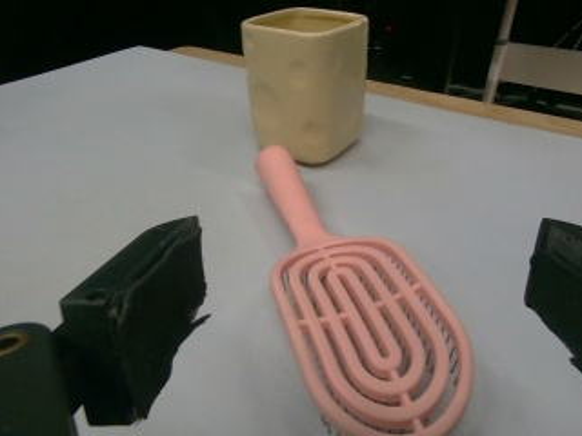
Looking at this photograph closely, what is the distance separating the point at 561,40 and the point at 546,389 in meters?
1.84

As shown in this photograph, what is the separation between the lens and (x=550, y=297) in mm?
81

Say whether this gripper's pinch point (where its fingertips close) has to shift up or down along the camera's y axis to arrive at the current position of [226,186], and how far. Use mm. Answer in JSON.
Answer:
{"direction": "up", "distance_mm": 32}

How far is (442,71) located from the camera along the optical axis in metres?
1.63

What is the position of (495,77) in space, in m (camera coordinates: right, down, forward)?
(0.812, -0.560, 1.498)

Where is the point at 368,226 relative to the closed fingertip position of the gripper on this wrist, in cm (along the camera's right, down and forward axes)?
(3.7, -0.1, 16.6)

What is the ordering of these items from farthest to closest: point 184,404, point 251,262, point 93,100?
point 93,100
point 251,262
point 184,404

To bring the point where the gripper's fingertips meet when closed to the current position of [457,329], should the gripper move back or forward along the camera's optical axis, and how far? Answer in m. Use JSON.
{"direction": "forward", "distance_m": 0.052}

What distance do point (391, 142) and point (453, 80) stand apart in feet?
4.91

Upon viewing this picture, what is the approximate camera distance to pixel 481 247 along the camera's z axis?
252 millimetres

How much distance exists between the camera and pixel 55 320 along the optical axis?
0.23 metres

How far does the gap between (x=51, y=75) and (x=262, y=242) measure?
49.2 centimetres

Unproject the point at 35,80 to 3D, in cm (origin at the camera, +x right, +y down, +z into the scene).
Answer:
(-34.5, -18.6, 56.4)

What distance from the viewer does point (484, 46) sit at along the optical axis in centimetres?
149.8

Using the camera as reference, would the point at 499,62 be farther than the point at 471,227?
Yes

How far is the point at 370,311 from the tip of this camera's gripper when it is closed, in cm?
8.0

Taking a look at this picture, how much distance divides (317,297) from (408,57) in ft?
5.84

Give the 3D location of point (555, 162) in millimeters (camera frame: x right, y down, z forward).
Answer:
(235, -49, 331)

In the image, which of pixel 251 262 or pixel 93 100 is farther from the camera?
pixel 93 100

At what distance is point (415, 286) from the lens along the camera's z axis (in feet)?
0.60

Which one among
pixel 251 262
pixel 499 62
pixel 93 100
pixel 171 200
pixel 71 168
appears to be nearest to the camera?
pixel 251 262

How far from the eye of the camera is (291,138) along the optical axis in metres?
0.33

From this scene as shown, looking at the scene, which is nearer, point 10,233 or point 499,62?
point 10,233

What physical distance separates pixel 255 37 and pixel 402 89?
0.30 metres

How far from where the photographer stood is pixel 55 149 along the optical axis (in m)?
0.40

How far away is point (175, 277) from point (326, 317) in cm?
11.1

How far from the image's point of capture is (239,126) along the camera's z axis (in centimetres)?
42.0
